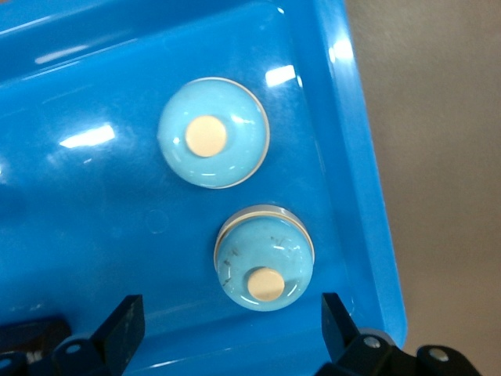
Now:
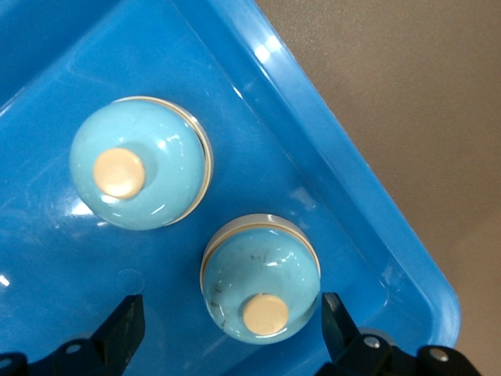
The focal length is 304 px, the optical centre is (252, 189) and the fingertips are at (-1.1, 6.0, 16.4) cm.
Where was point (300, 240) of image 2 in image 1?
[307, 239]
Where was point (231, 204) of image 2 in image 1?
[263, 191]
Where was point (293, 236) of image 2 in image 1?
[303, 234]
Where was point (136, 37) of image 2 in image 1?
[247, 34]
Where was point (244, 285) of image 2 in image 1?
[258, 256]
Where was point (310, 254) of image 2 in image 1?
[311, 253]
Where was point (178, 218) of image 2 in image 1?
[221, 187]
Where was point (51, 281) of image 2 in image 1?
[93, 197]
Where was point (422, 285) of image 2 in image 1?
[385, 309]
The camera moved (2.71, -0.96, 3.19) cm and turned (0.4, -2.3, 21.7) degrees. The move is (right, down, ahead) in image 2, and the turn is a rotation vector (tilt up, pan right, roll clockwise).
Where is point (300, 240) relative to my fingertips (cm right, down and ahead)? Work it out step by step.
In image 1: (307, 239)
Lens distortion: small
Without the rotation = (307, 239) rotated by (-0.4, 2.3, -21.7) degrees = (335, 215)
Shift in x = 335 - 300 = 35 px
Pixels from centre = 335 - 252 = 83 px
Depth = (focal length · move right - pixels from centre · move ahead) / shift = (304 · 2.71 - 83 · 3.19) / 35 = (823.84 - 264.77) / 35 = 559.07 / 35 = 16.0 cm
Right of the camera = (x - centre x) · depth / focal length = (300 - 252) · 16.0 / 304 = 2.5 cm
Down from the camera = (y - centre y) · depth / focal length = (240 - 189) · 16.0 / 304 = 2.7 cm
From the fingertips = (right, down, depth) - fingertips = (2.5, 2.7, 16.0) - (-1.1, 6.0, 16.4) = (3.6, -3.3, -0.4) cm
Is that point where the fingertips would close? no
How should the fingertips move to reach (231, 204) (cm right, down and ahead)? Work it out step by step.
In image 1: (263, 191)
Lens distortion: small
Without the rotation = (263, 191) rotated by (-0.4, 2.3, -21.7) degrees = (275, 187)
Shift in x = 275 - 231 = 44 px
Pixels from centre = 275 - 252 = 23 px
Depth = (focal length · move right - pixels from centre · move ahead) / shift = (304 · 2.71 - 23 · 3.19) / 44 = (823.84 - 73.37) / 44 = 750.47 / 44 = 17.1 cm
Right of the camera = (x - centre x) · depth / focal length = (231 - 252) · 17.1 / 304 = -1.2 cm
Down from the camera = (y - centre y) · depth / focal length = (204 - 189) · 17.1 / 304 = 0.8 cm
From the fingertips = (right, down, depth) - fingertips = (-1.2, 0.8, 17.1) - (-1.1, 6.0, 16.4) = (-0.1, -5.2, 0.7) cm
Is that point where the fingertips would close? no
